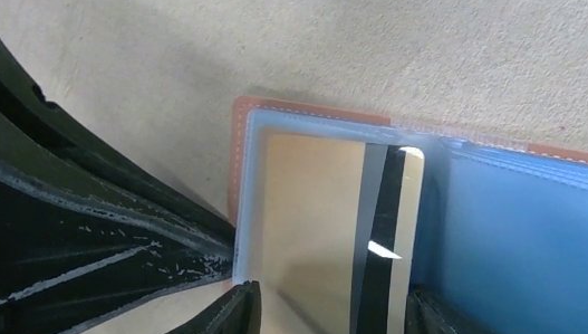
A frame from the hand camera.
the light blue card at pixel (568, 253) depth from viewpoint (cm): 12
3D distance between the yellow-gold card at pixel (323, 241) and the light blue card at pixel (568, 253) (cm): 7
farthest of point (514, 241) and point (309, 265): point (309, 265)
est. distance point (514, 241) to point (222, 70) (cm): 12
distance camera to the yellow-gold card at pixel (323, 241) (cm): 15
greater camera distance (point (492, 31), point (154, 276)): point (154, 276)
